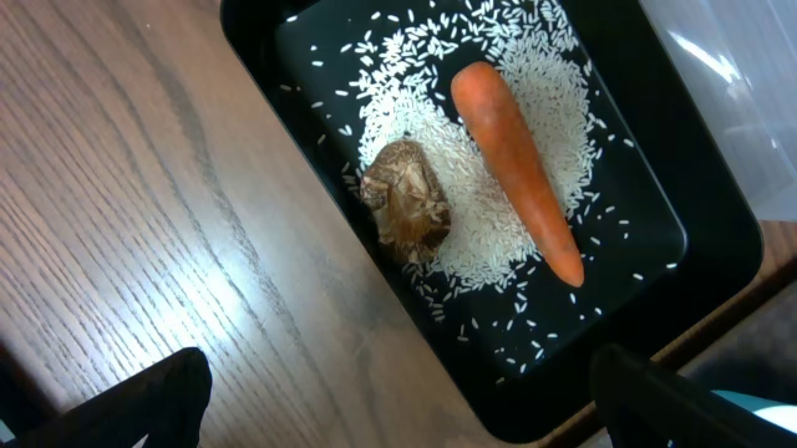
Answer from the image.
Query: Splitting the photo into two halves along a vertical line through the gripper, is the carrot found in the left or right part?
Result: right
Query: Would it be wrong to say the gripper is to the right of the carrot in the wrist camera image?
Result: yes
